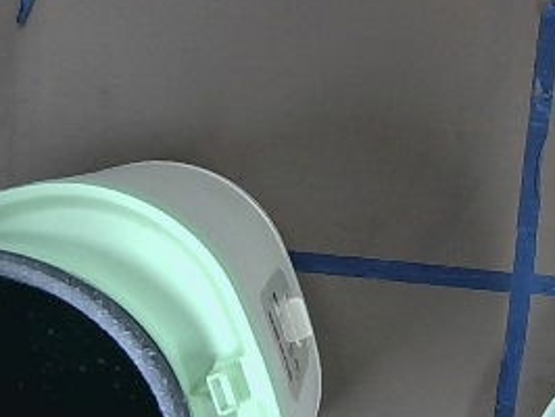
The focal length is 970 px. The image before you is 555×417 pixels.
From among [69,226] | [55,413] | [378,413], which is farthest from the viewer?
[378,413]

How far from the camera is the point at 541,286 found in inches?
17.93

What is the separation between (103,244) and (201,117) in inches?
7.19

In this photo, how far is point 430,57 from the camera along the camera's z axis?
450 mm

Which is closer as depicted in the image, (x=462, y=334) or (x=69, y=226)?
(x=69, y=226)

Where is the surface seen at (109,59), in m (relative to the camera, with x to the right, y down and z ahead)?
(-0.078, -0.070, 0.473)

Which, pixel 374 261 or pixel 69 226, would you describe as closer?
pixel 69 226

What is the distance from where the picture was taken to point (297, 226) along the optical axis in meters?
0.469

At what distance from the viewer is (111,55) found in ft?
1.551

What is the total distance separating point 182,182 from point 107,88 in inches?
4.19

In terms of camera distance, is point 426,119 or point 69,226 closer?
point 69,226

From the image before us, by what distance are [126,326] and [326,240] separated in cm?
19.0

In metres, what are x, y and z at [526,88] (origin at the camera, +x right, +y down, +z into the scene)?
(0.116, -0.056, 0.444)

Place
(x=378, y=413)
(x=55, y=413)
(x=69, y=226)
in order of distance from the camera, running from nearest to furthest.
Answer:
1. (x=69, y=226)
2. (x=55, y=413)
3. (x=378, y=413)

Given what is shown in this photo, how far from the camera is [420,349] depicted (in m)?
0.469

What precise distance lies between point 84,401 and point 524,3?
10.56 inches

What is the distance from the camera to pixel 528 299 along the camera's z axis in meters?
0.457

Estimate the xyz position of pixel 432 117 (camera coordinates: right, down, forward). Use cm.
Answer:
(7.3, -4.3, 45.3)

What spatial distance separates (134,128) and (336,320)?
0.438ft

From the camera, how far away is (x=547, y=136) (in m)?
0.446

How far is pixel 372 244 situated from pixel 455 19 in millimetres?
113

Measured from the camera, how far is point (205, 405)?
29.6 cm

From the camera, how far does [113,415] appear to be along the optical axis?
0.441m
